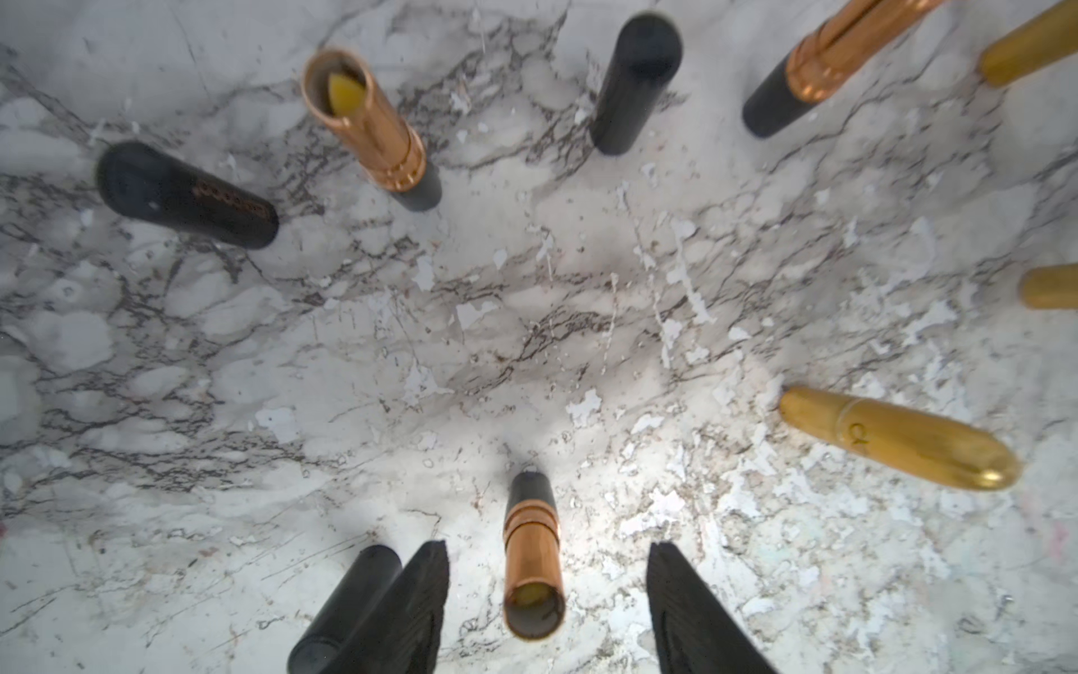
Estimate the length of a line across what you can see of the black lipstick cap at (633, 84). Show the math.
Real span: about 1.8 cm
Edge pixels: (605, 75), (661, 94)
Span in the image = sqrt((661 - 605)^2 + (94 - 75)^2) = 59 px
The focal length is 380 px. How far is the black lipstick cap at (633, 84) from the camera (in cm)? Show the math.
Distance = focal length * real span / span in the image = 380 * 1.8 / 59 = 11.6 cm
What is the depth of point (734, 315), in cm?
16.1
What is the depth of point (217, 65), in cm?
14.5
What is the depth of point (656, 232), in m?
0.157
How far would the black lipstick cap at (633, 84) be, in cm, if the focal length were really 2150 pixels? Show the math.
Distance = focal length * real span / span in the image = 2150 * 1.8 / 59 = 65.6 cm
